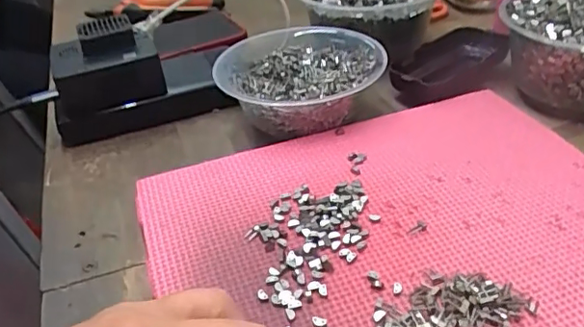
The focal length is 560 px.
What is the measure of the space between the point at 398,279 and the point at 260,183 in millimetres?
112

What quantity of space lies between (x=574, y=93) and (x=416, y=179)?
0.463 feet

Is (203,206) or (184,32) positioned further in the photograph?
(184,32)

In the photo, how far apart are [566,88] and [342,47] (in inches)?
6.53

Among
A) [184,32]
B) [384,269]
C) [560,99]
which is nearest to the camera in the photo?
[384,269]

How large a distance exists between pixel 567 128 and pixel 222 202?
0.25 metres

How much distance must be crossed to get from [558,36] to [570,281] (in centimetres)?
18.7

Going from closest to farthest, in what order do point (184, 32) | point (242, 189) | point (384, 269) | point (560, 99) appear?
1. point (384, 269)
2. point (242, 189)
3. point (560, 99)
4. point (184, 32)

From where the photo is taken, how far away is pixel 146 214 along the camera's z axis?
33.5 centimetres

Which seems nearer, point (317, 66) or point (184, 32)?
point (317, 66)

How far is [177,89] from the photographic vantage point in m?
0.45

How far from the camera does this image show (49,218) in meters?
0.36

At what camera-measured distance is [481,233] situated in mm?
300

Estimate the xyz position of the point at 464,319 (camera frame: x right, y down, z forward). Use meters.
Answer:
(0.077, 0.070, 0.251)

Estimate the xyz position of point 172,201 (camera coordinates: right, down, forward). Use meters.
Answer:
(-0.073, 0.023, 0.341)

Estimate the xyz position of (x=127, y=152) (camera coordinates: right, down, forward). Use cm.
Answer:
(-12.3, -0.8, 42.1)

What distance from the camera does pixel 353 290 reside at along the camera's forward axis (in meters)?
0.27

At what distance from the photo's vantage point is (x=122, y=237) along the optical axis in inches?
13.51

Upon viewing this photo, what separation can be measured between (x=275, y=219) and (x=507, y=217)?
0.13 m

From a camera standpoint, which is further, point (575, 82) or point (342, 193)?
point (575, 82)

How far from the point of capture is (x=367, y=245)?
0.979 feet

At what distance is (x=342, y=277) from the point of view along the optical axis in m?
0.28

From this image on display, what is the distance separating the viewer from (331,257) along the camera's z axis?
29.0 cm
